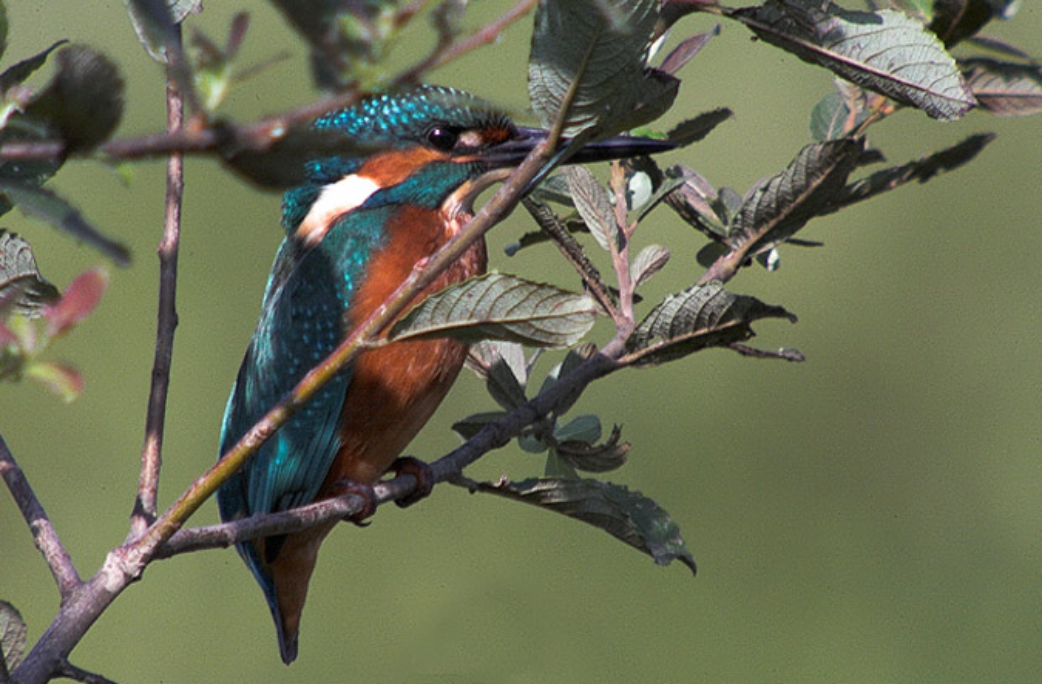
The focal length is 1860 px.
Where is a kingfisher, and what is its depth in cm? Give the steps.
Pixel: (343, 289)
Endpoints: (283, 660), (454, 90)
Size in pixels = √((454 - 283)² + (660 - 90)²) = 595 px
True size ≈ 11.8 cm
Depth = focal length · true size / size in pixels = 1860 · 11.8 / 595 = 36.9 cm
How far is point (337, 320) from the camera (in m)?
0.363
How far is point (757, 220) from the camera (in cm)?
30.5
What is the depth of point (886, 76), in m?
0.261
